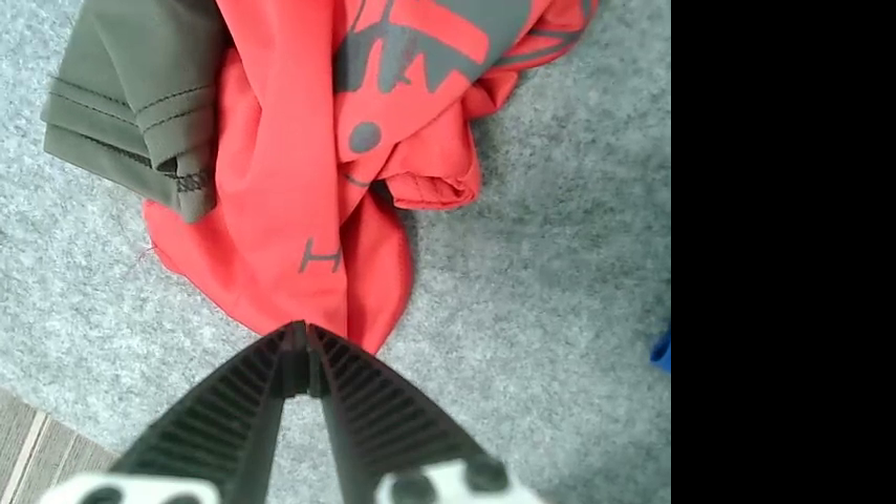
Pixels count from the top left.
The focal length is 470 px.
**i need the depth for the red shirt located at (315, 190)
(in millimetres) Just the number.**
149

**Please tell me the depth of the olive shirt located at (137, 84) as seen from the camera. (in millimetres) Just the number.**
154

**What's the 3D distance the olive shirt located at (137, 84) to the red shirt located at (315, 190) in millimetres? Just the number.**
67

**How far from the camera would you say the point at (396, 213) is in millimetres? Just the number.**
193

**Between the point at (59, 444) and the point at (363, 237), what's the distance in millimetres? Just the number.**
1163

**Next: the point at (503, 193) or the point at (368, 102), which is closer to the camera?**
point at (368, 102)

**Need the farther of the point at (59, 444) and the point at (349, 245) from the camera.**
point at (59, 444)

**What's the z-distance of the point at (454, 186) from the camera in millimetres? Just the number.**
171

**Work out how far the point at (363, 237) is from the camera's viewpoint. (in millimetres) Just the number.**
184

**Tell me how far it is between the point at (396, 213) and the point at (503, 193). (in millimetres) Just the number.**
46

